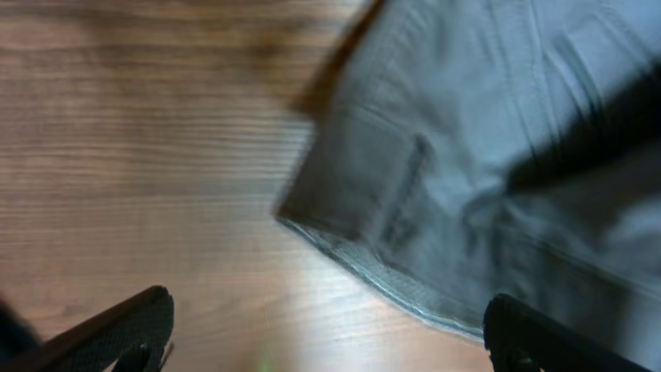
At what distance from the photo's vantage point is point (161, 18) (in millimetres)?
111

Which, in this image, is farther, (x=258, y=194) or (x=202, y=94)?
(x=258, y=194)

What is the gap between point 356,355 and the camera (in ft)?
0.83

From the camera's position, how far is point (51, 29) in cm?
11.1

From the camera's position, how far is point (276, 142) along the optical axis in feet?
0.46

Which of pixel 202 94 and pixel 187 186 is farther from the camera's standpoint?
pixel 187 186

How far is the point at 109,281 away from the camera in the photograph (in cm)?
18.7

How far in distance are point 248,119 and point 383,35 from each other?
0.198ft

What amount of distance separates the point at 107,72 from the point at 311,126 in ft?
0.25

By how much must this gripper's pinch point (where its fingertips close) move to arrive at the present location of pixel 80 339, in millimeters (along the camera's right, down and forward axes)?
(-47, -5, -32)

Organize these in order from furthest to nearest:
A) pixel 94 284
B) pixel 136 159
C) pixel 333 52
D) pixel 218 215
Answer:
pixel 94 284 → pixel 218 215 → pixel 136 159 → pixel 333 52

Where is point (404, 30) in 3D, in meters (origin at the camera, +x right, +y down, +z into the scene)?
(0.026, -0.057, 0.121)

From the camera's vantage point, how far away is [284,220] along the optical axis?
0.550 ft

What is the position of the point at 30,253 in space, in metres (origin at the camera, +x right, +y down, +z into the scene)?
(-0.156, 0.035, 0.171)

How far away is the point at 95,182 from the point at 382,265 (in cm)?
14.9

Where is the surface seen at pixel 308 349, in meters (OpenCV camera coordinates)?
(-0.017, 0.119, 0.244)

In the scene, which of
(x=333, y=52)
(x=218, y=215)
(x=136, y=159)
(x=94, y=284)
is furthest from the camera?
(x=94, y=284)

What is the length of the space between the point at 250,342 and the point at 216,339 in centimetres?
2.3

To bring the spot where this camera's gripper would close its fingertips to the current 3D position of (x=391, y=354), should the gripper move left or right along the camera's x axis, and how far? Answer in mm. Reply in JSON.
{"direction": "right", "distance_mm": 47}

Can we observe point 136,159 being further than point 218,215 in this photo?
No

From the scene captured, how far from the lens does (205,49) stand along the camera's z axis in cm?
11.8

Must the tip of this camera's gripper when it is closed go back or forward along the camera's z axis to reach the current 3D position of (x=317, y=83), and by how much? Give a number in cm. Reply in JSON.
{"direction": "forward", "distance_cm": 3.2}

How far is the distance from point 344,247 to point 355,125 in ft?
0.23

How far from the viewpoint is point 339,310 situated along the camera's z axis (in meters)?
0.22

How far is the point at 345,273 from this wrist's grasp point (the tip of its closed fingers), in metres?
0.10

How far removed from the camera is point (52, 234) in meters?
0.16

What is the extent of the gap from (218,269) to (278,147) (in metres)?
0.09
